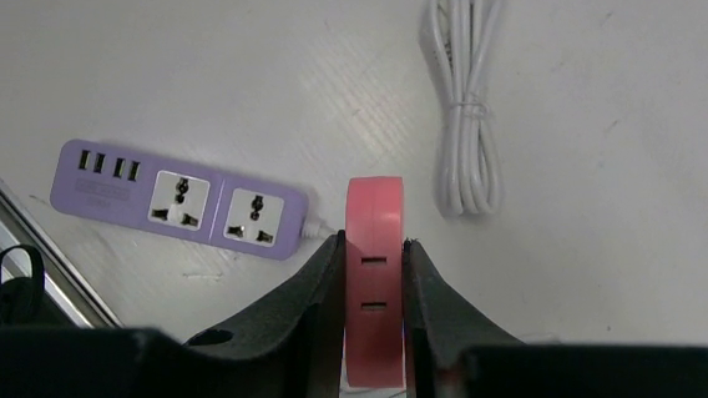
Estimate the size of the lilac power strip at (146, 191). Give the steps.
Actual span: about 15.9 cm
Opposite edges: (56, 172), (302, 226)
Span in pixels = sqrt((302 - 56)^2 + (226 - 172)^2) = 252 px
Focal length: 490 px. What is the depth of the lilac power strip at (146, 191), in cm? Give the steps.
Depth = focal length * actual span / span in pixels = 490 * 15.9 / 252 = 30.9 cm
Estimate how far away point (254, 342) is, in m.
0.074
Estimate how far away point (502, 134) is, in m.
0.377
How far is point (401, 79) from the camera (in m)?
0.366
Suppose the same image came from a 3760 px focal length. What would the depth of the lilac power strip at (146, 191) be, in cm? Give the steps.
Depth = focal length * actual span / span in pixels = 3760 * 15.9 / 252 = 237.2 cm
